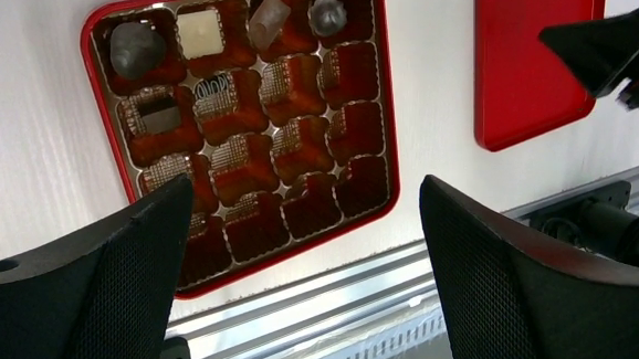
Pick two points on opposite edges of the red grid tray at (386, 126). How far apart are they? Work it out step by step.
Physical size: about 18.5 cm
Opposite edges: (115, 155), (393, 111)
Size in pixels = sqrt((393 - 115)^2 + (155 - 111)^2) = 281 px
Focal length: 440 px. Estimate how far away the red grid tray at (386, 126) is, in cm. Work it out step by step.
Distance = focal length * physical size / size in pixels = 440 * 18.5 / 281 = 29.0 cm
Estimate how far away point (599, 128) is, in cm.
54.7
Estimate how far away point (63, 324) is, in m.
0.067
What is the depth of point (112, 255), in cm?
8.3
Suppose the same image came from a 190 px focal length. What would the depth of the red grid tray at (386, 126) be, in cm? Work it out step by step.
Distance = focal length * physical size / size in pixels = 190 * 18.5 / 281 = 12.5 cm
